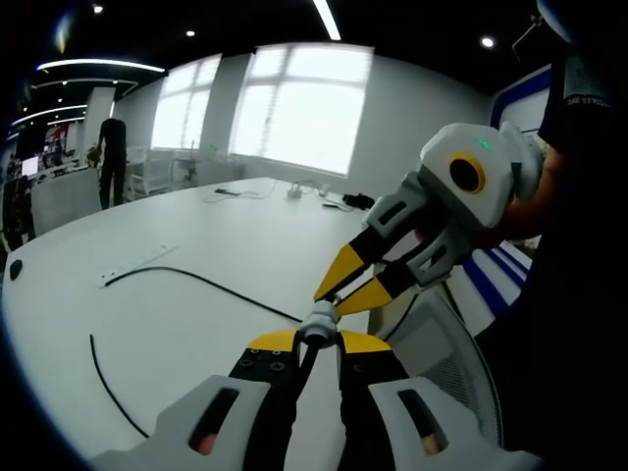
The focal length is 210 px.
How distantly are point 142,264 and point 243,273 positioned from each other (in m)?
0.294

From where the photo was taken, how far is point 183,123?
2.838m

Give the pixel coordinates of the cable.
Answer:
(199, 277)

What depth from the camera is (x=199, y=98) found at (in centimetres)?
260.5

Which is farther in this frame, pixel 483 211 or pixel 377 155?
pixel 377 155

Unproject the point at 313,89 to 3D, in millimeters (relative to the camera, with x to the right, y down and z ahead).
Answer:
(-53, -1849, 2122)

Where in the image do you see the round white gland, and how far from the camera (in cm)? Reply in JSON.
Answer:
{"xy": [318, 322], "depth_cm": 11.3}

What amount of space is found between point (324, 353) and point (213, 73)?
4.098 m

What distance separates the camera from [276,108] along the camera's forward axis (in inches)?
92.02

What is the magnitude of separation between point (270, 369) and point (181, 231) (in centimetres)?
73.3

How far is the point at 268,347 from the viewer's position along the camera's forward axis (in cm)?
8.5

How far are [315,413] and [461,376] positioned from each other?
207mm

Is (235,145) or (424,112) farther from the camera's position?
(235,145)

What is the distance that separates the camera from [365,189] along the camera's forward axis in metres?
2.280

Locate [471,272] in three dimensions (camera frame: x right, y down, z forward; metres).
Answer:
(1.550, 0.348, 1.659)

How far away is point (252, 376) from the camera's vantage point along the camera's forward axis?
64mm

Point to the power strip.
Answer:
[137, 265]

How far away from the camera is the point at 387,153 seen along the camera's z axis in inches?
81.85

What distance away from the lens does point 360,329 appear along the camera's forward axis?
408 millimetres

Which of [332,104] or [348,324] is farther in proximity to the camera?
[332,104]
